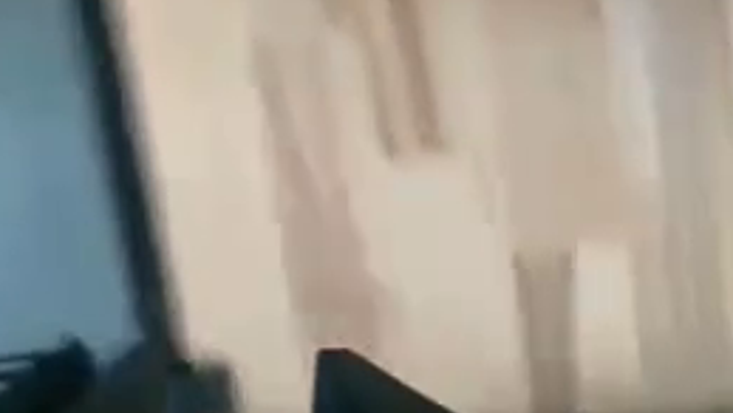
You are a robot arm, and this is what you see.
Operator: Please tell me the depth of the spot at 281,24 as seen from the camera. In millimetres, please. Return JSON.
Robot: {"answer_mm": 374}
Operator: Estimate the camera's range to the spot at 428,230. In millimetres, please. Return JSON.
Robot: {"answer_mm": 387}
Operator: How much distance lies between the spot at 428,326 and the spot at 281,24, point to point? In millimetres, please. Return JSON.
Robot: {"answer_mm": 138}
